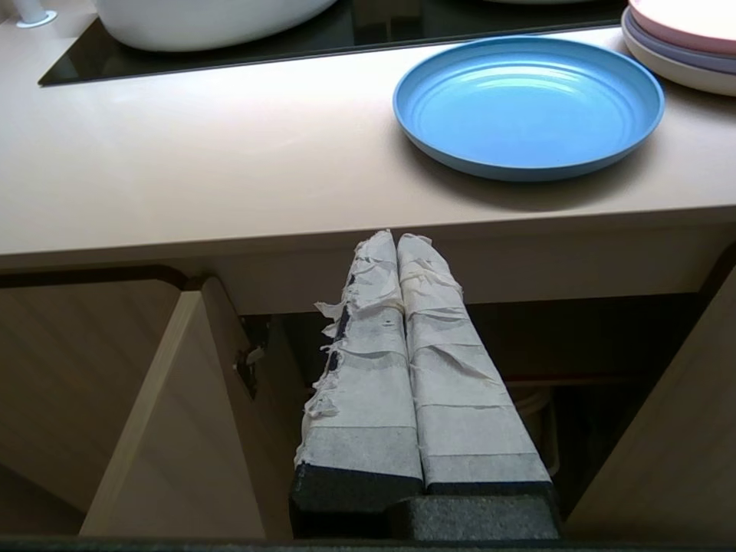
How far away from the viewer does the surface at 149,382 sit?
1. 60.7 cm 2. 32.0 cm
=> 2
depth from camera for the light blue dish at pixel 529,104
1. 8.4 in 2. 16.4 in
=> 2
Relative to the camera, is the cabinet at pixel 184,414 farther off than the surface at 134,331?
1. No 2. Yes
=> 1
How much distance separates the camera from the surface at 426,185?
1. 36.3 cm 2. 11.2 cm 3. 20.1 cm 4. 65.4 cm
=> 1
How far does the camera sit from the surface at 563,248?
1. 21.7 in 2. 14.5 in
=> 2
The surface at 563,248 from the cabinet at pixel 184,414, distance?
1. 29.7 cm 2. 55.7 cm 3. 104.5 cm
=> 1
